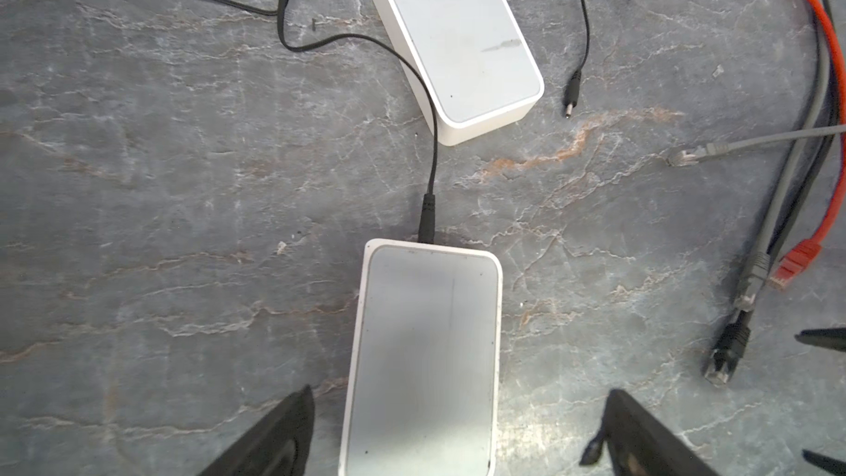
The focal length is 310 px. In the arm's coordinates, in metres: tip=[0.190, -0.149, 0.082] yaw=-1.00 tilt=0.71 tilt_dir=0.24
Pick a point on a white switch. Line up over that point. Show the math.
White switch: at (423, 369)
Where the gripper would land: (417, 375)
Offset right in the picture ≈ 0.002 m
Offset up in the picture ≈ 0.003 m
Picture right, in the arm's axes = (cos(yaw), sin(yaw)) = (cos(-1.00), sin(-1.00)) = (0.540, -0.841)
Picture up, in the arm's axes = (-sin(yaw), cos(yaw)) = (0.841, 0.540)
Move = offset right × picture right + offset up × picture up = 0.002 × (0.540, -0.841) + 0.003 × (0.841, 0.540) = (0.004, 0.000) m
Target = tip + move = (0.190, -0.149) + (0.004, 0.000) = (0.194, -0.149) m
Length of the move = √(0.004² + 0.000²) = 0.004 m
Lined up already (within 0.02 m)? 0.004 < 0.02, so yes
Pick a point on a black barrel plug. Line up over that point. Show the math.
Black barrel plug: at (427, 215)
Where the gripper would land: (417, 375)
Offset right in the picture ≈ 0.005 m
Offset up in the picture ≈ 0.073 m
Picture right, in the arm's axes = (cos(yaw), sin(yaw)) = (cos(-1.00), sin(-1.00)) = (0.540, -0.841)
Picture up, in the arm's axes = (-sin(yaw), cos(yaw)) = (0.841, 0.540)
Move = offset right × picture right + offset up × picture up = 0.005 × (0.540, -0.841) + 0.073 × (0.841, 0.540) = (0.064, 0.035) m
Target = tip + move = (0.190, -0.149) + (0.064, 0.035) = (0.254, -0.114) m
Length of the move = √(0.064² + 0.035²) = 0.073 m
Lined up already (within 0.02 m)? 0.073 ≥ 0.02, so no
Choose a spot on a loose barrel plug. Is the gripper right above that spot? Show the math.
Loose barrel plug: at (571, 98)
Where the gripper would land: (417, 375)
Offset right in the picture ≈ 0.104 m
Offset up in the picture ≈ 0.154 m
Picture right, in the arm's axes = (cos(yaw), sin(yaw)) = (cos(-1.00), sin(-1.00)) = (0.540, -0.841)
Picture up, in the arm's axes = (-sin(yaw), cos(yaw)) = (0.841, 0.540)
Move = offset right × picture right + offset up × picture up = 0.104 × (0.540, -0.841) + 0.154 × (0.841, 0.540) = (0.186, -0.004) m
Target = tip + move = (0.190, -0.149) + (0.186, -0.004) = (0.376, -0.153) m
Length of the move = √(0.186² + (-0.004)²) = 0.186 m
Lined up (within 0.02 m)? 0.186 ≥ 0.02, so no
